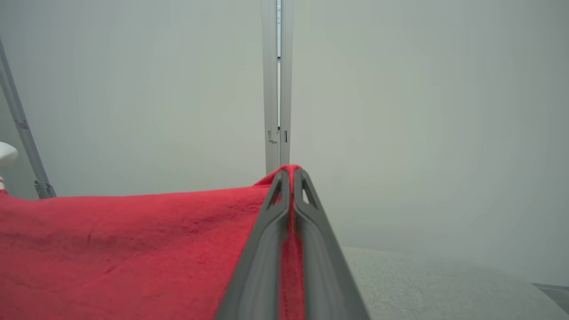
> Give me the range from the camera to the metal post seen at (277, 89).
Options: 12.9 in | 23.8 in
23.8 in
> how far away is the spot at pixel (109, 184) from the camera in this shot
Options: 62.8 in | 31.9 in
31.9 in
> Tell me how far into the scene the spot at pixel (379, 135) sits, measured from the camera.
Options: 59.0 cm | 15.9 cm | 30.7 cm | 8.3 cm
59.0 cm
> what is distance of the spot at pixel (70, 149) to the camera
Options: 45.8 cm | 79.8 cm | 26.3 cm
79.8 cm
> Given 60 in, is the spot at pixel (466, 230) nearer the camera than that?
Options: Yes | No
Yes
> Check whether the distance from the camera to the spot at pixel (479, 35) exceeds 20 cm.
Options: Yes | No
Yes
